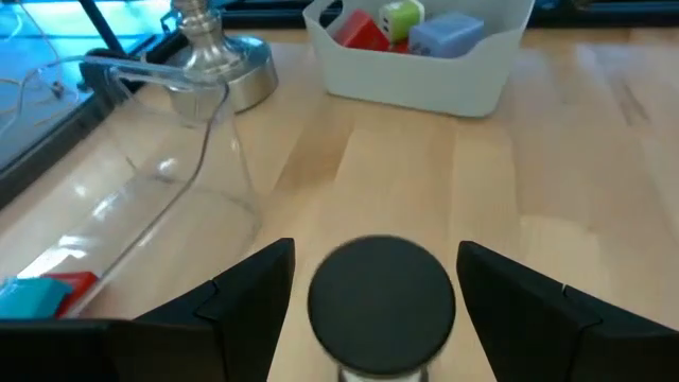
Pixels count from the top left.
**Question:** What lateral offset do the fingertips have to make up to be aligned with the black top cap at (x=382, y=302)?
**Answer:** 0.1 inches to the right

